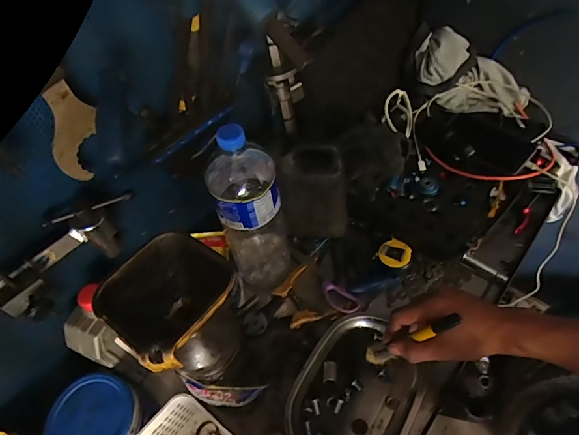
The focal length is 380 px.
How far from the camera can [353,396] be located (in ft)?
1.712

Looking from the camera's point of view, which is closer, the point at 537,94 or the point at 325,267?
the point at 325,267

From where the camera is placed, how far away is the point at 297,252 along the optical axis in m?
0.662

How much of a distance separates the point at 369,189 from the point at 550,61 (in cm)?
38.9

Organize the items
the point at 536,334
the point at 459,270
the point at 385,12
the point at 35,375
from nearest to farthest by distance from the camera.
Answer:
the point at 536,334, the point at 35,375, the point at 459,270, the point at 385,12

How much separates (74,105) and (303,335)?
42.2 centimetres

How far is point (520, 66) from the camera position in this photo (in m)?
0.717

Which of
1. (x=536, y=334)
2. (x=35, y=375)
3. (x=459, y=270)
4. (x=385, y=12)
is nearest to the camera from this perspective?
(x=536, y=334)

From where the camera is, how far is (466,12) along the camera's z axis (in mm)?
775

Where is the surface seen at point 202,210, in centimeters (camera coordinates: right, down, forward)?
(-13.2, -1.0, 58.9)

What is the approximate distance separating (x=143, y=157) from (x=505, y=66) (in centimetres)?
68.3

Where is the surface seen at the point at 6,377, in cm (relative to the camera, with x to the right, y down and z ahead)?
(-34.7, 19.7, 47.2)

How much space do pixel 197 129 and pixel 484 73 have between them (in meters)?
0.588

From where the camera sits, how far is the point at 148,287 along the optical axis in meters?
0.334

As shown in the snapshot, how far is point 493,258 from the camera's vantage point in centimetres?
62.7

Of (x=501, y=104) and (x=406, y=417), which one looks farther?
(x=501, y=104)

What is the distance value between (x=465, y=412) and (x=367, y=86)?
40.65 inches

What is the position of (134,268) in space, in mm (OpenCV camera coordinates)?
(-132, 43, 327)

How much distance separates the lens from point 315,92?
1.891 ft

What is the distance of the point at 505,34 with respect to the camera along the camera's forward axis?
863 millimetres

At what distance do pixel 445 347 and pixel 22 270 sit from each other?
1.492 feet

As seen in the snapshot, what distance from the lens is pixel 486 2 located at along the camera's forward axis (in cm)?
73.7

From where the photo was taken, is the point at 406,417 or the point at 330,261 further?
the point at 330,261
